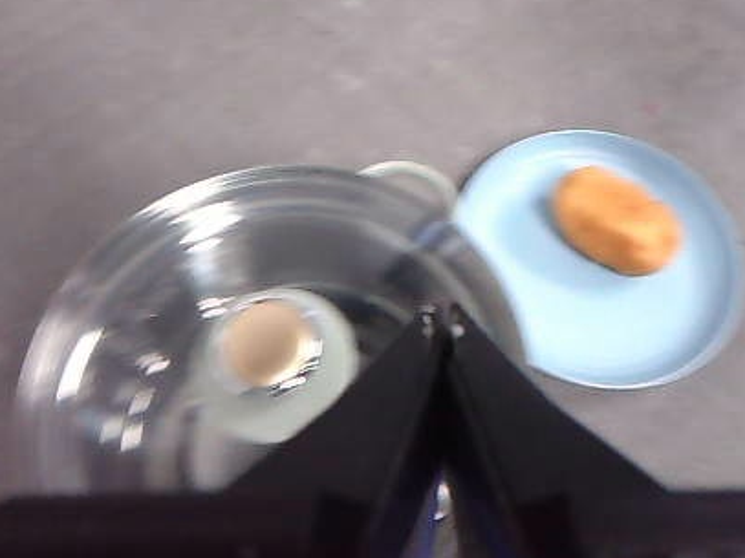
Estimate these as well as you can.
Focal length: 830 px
Who's closer to the camera, the lid or the potato?
Answer:
the lid
Check whether the potato measures more than 3 centimetres from side to side. Reply YES or NO.
Answer:
YES
Distance from the lid near (138,348) to the potato near (615,220)? Write numbers in words.
Answer:
thirty-one centimetres
